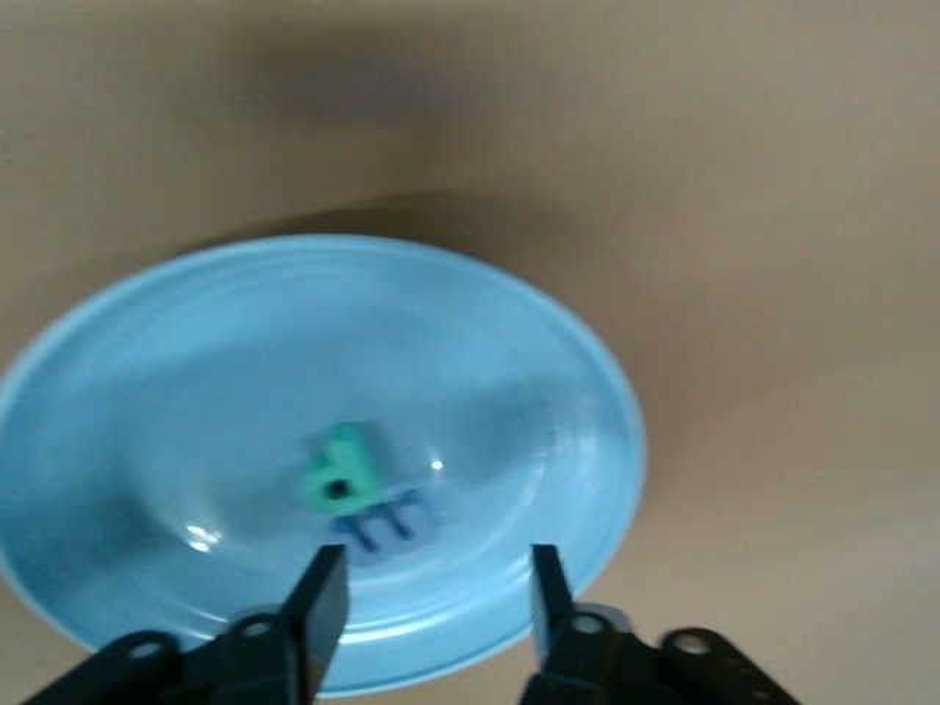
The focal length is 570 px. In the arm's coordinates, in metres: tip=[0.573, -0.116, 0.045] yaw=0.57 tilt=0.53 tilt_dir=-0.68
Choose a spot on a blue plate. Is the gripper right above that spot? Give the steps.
Blue plate: at (557, 369)
Going straight down, the gripper lands at: (421, 467)
Offset right in the image: about 0.044 m
Offset up in the image: about 0.042 m
Image right, in the arm's axes = (cos(yaw), sin(yaw)) = (cos(0.57), sin(0.57)) = (0.842, 0.540)
Image up, in the arm's axes = (-sin(yaw), cos(yaw)) = (-0.540, 0.842)
Move = offset right * image right + offset up * image up = 0.044 * (0.842, 0.540) + 0.042 * (-0.540, 0.842) = (0.014, 0.059) m
New position = tip + move = (0.573, -0.116) + (0.014, 0.059) = (0.587, -0.057) m
Distance to move = sqrt(0.014^2 + 0.059^2) = 0.061 m
Lined up (within 0.02 m)? 0.061 >= 0.02, so no
